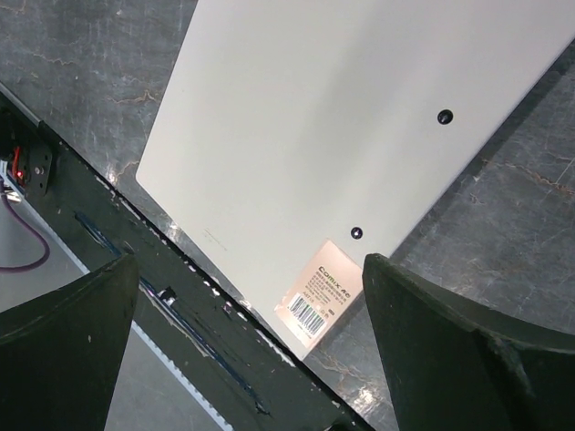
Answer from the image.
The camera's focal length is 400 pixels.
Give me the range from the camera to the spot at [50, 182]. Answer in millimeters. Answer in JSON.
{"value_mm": 461}
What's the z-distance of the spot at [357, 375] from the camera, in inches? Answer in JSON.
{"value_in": 11.9}
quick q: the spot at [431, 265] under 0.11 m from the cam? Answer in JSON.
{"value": false}
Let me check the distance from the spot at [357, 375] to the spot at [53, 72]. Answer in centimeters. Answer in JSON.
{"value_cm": 44.3}
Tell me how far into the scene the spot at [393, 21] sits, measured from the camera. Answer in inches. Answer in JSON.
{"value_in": 9.2}
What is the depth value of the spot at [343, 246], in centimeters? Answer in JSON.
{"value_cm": 26.9}
